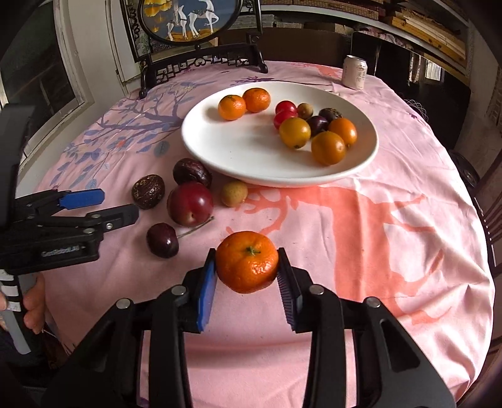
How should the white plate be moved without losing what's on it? Keep it level and move it slowly so that the fruit doesn't roll off.
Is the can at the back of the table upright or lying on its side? The can is standing upright.
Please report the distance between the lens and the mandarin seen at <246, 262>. 10.1 cm
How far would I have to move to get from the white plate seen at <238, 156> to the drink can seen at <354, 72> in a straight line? 41.2 cm
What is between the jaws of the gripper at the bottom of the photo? An orange mandarin
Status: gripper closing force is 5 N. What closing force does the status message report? The reported closing force is 5 N.
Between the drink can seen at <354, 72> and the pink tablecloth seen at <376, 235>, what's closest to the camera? the pink tablecloth
